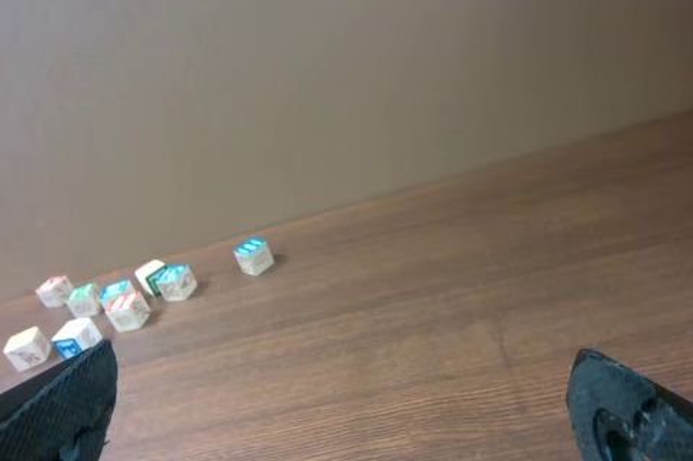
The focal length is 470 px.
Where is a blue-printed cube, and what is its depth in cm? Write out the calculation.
Pixel: (175, 281)
Opposite edges: (167, 266), (184, 299)
Size in the image = sqrt((184 - 167)^2 + (299 - 266)^2) = 37 px
Physical size: about 4.4 cm
Distance from the camera = focal length * physical size / size in the image = 470 * 4.4 / 37 = 55.9 cm
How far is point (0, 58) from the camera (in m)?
0.559
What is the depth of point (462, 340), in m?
0.356
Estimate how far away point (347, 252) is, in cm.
52.7
